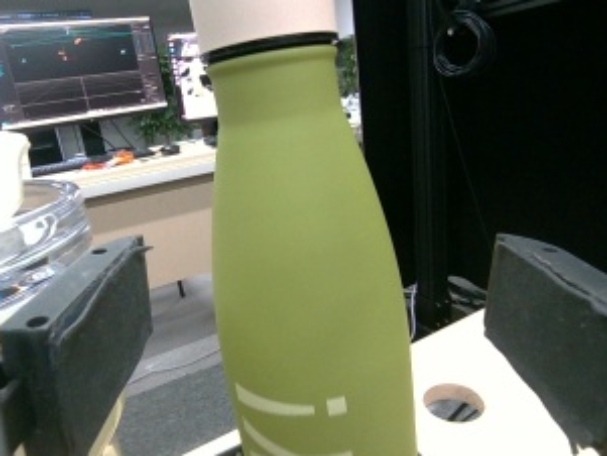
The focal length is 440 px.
I'd like to know which is nearer the camera: point (446,287) or point (83,279). Tell me briefly. In the depth comparison of point (446,287) and point (83,279), the closer one is point (83,279).
At what distance from the camera does the green bottle at (307,277) appear in m? Tell me briefly. Looking through the camera, the green bottle at (307,277) is about 0.13 m away.
Find the depth of point (535,182). [m] Tell me briefly. From the lens, point (535,182) is about 1.19 m away.
